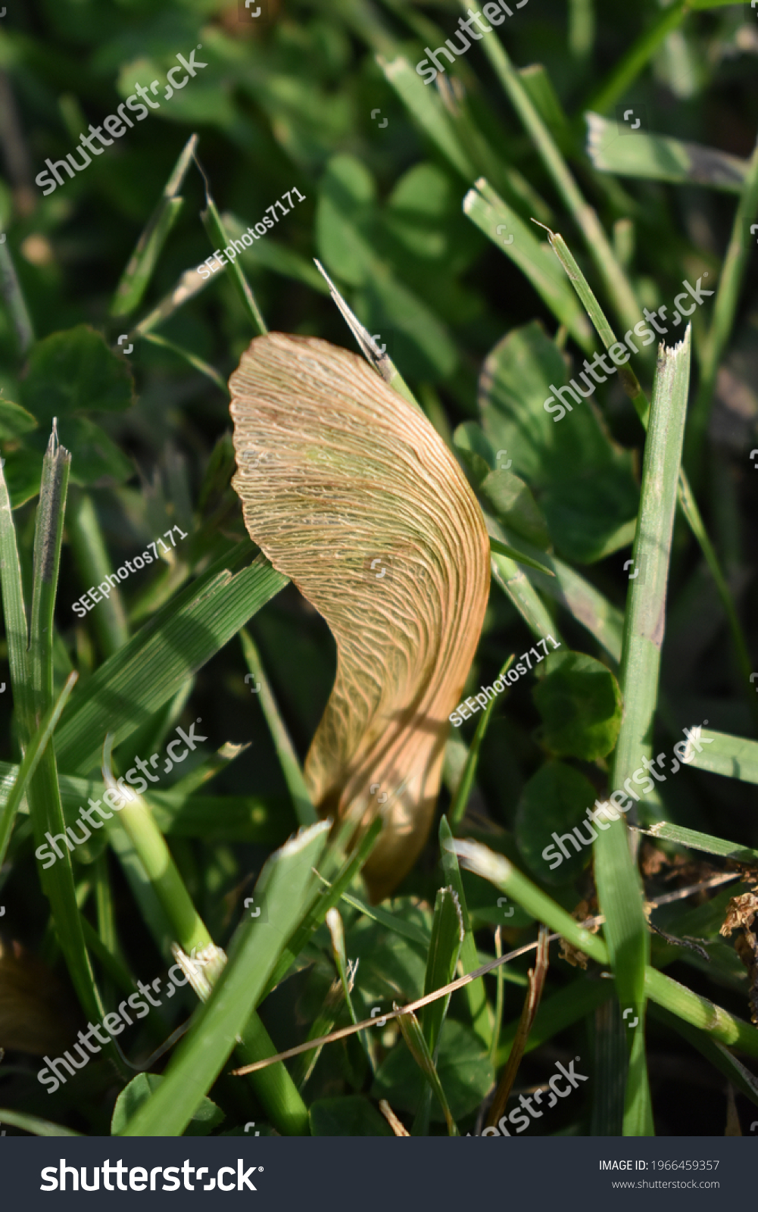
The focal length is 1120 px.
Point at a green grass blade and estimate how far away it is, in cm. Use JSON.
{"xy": [643, 714], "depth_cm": 7.8}
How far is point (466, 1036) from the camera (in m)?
0.078
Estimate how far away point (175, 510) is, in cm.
9.2
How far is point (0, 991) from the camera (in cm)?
7.7
